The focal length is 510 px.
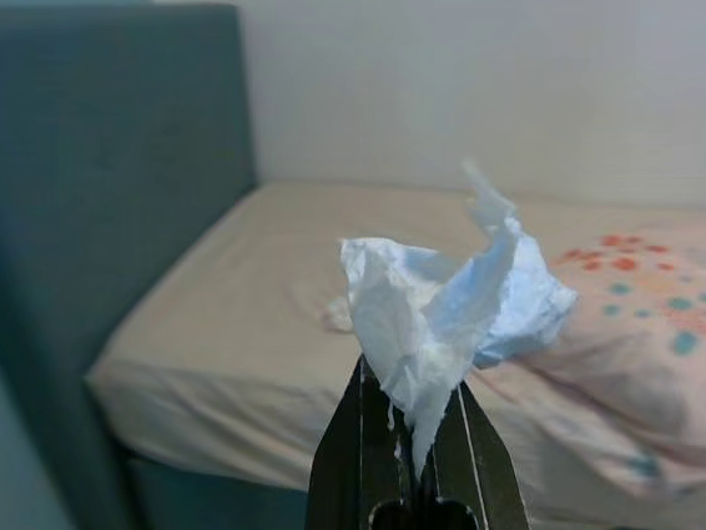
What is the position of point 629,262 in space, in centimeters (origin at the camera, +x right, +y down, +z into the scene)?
(40.5, -0.4, 74.3)

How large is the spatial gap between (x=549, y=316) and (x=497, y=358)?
0.038 feet

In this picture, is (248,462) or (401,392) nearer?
(401,392)

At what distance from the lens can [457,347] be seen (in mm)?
79

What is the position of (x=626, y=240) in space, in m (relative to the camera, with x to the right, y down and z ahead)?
(0.449, -0.041, 0.832)

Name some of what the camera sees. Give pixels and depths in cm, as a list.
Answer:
- crumpled white tissue [448, 303]: 8.4 cm

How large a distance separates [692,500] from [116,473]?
33.03 inches

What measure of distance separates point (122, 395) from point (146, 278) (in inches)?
8.52

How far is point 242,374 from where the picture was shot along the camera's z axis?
71.9cm

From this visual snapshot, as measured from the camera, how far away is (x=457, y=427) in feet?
0.25

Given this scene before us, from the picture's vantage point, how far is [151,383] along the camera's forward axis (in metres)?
0.74

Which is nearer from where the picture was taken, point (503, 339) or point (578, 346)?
point (503, 339)

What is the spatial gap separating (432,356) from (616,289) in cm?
70.3

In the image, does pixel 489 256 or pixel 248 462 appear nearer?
pixel 489 256

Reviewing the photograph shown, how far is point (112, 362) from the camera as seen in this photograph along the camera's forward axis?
0.76 m

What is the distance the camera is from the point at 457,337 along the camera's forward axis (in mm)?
80

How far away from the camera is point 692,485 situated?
0.54 meters

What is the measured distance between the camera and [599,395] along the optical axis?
635mm
